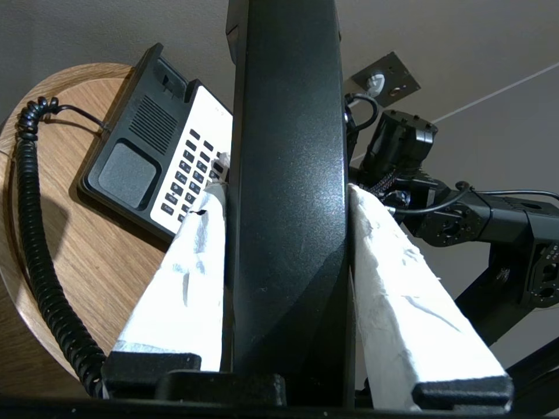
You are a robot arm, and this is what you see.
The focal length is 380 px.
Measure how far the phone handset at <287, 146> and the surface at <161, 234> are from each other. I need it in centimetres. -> 30.5
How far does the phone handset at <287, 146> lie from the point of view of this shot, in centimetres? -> 10.7
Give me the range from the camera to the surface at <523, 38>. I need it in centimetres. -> 77.7
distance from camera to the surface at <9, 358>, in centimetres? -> 28.1
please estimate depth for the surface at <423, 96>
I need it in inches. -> 35.3
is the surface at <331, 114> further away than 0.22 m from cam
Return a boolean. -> false
